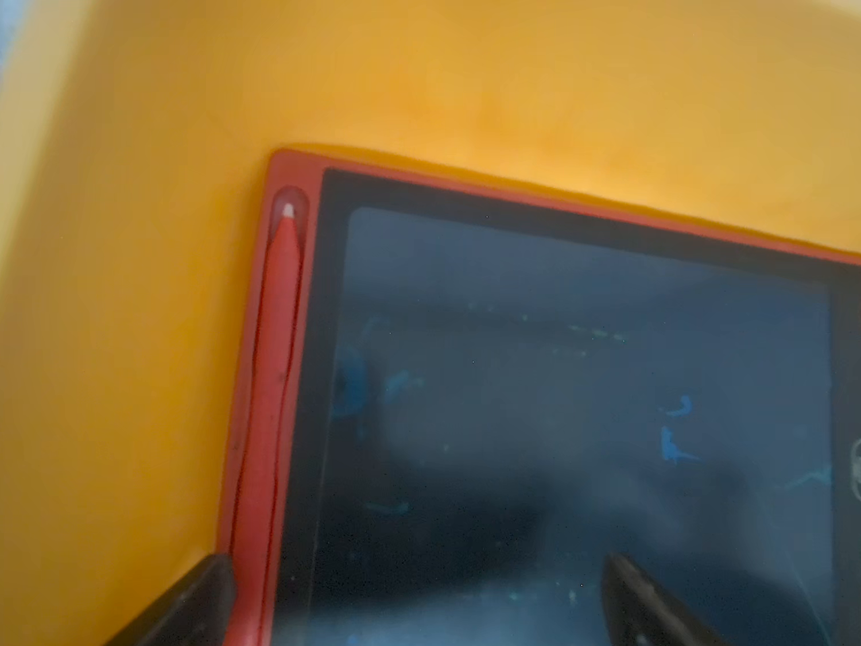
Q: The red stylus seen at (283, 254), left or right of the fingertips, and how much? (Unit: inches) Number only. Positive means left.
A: 1.5
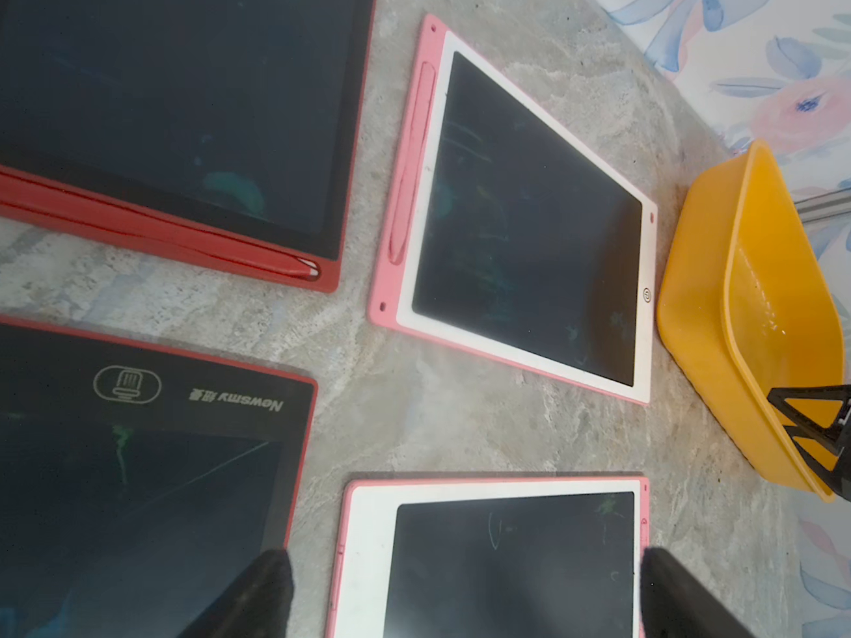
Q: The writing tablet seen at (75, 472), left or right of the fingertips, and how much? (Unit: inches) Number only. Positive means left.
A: 5.4
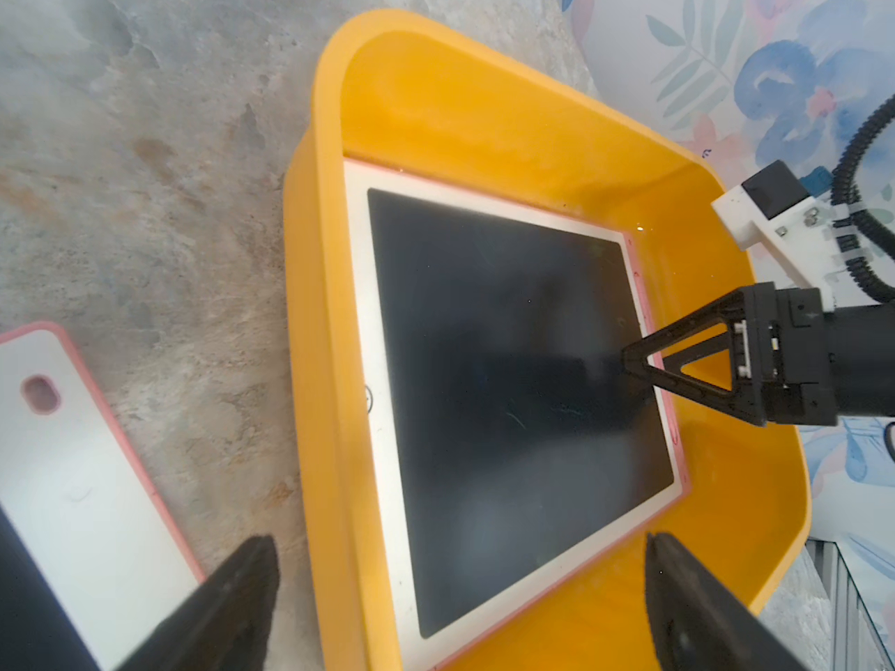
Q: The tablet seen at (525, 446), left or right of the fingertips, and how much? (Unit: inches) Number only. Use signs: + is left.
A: -1.3
